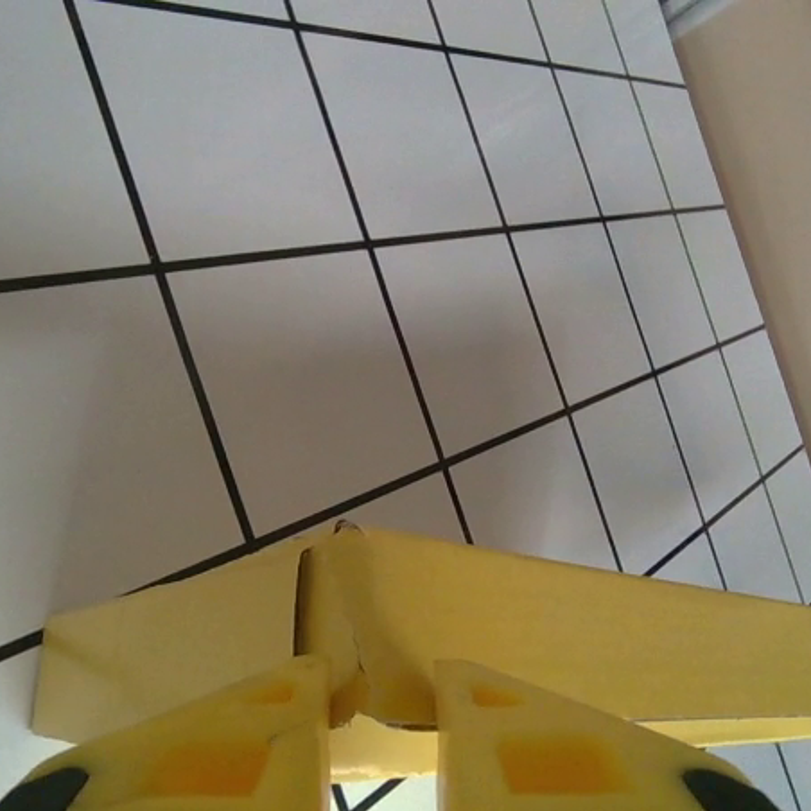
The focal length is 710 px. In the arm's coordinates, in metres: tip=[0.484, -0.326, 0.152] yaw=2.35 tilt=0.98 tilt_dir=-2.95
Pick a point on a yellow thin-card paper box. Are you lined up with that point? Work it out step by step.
Yellow thin-card paper box: pixel (605, 628)
Going straight down, the gripper lands at: (377, 692)
Error right in the image ≈ 0.057 m
Error up in the image ≈ 0.010 m
Image right, in the arm's axes = (cos(yaw), sin(yaw)) = (cos(2.35), sin(2.35)) = (-0.703, 0.711)
Image up, in the arm's axes = (-sin(yaw), cos(yaw)) = (-0.711, -0.703)
Move = error right × image right + error up × image up = 0.057 × (-0.703, 0.711) + 0.010 × (-0.711, -0.703) = (-0.047, 0.033) m
Goal = tip + move = (0.484, -0.326) + (-0.047, 0.033) = (0.437, -0.293) m
Distance to move = √((-0.047)² + 0.033²) = 0.057 m
Lined up (within 0.02 m)? 0.057 ≥ 0.02, so no
